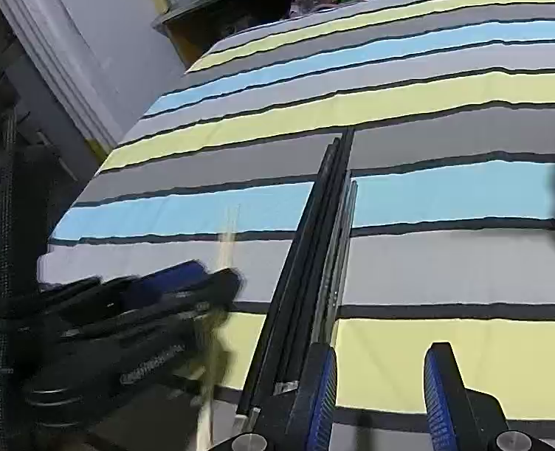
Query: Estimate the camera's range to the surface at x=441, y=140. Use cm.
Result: About 26.9 centimeters.
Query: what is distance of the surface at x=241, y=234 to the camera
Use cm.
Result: About 29.7 centimeters.
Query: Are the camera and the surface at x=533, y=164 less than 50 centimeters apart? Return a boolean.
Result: True
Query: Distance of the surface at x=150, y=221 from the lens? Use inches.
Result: About 14.5 inches.
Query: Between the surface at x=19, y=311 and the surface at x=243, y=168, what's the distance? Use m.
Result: About 0.229 meters.
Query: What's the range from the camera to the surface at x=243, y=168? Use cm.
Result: About 35.4 centimeters.
